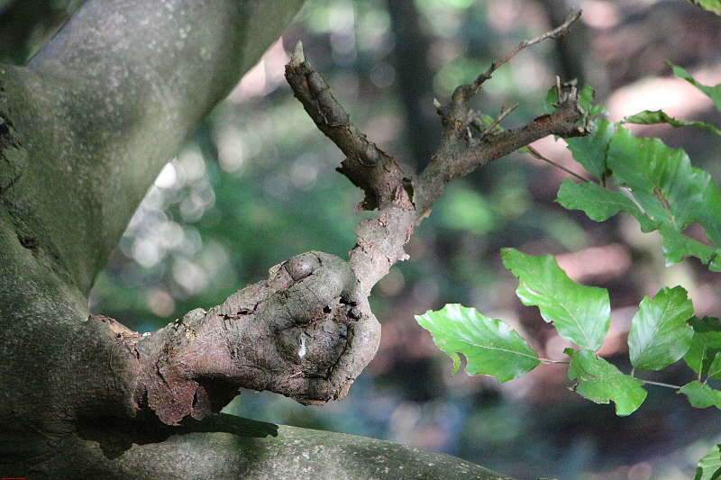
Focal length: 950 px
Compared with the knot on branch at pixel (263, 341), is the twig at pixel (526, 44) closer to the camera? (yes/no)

No.

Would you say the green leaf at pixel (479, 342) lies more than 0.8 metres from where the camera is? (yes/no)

No.

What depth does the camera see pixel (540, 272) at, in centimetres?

60.2 centimetres.

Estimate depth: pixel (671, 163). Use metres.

0.642 metres.

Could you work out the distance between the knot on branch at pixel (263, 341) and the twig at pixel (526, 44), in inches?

11.0 inches.

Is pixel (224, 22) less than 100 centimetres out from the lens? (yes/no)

Yes.

